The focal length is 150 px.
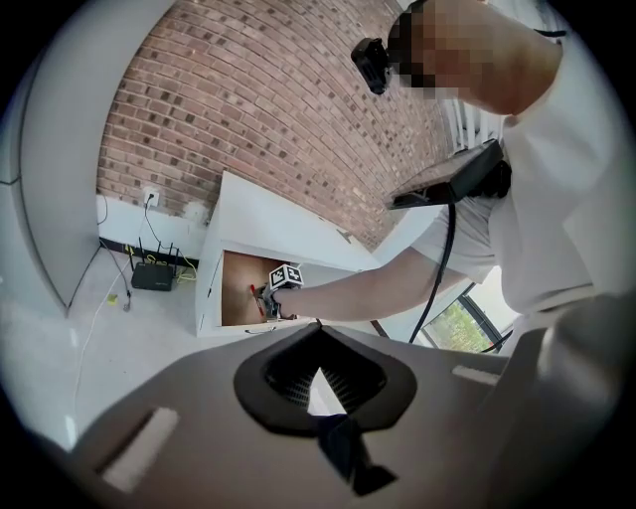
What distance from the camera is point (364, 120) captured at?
0.83m

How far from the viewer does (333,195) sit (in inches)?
45.94

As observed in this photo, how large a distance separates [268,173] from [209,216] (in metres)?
0.47

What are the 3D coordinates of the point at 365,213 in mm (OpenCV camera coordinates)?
(494, -400, 1485)

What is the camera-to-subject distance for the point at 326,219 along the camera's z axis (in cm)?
130.8

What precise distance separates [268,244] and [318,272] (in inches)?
33.54

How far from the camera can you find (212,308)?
42.8 cm

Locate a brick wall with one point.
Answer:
[269,110]

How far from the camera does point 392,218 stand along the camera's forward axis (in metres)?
1.78

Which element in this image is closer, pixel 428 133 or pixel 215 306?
pixel 215 306

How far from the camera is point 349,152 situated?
0.97m

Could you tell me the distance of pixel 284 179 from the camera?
0.91 m

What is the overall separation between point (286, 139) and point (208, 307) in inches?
37.31

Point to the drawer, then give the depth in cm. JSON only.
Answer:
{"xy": [243, 289], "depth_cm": 53.4}

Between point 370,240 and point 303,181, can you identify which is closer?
point 303,181

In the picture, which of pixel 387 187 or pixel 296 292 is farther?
pixel 387 187

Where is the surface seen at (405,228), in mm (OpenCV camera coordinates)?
(1207, -323, 1860)

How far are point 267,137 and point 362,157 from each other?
2.360ft

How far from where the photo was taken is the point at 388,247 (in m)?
2.00
